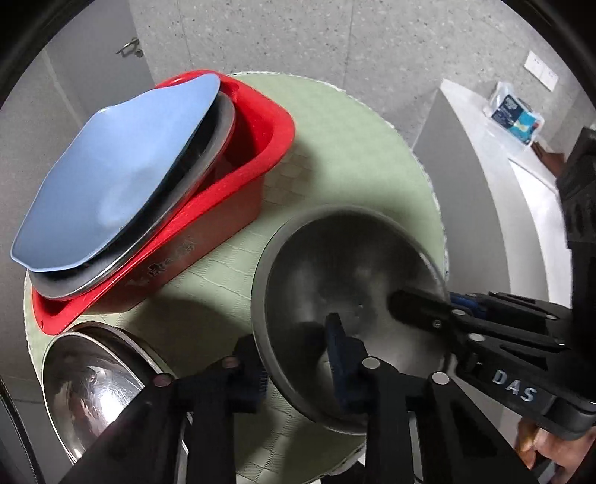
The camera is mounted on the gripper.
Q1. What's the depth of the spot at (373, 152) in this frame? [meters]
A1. That's 0.25 m.

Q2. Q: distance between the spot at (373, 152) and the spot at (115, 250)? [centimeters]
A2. Around 27 cm.

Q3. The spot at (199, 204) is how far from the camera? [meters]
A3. Roughly 0.13 m from the viewpoint.

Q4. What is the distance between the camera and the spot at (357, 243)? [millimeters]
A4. Depth: 156 mm.

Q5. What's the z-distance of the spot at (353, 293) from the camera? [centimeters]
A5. Roughly 16 cm from the viewpoint.

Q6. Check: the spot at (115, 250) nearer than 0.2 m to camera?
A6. Yes.

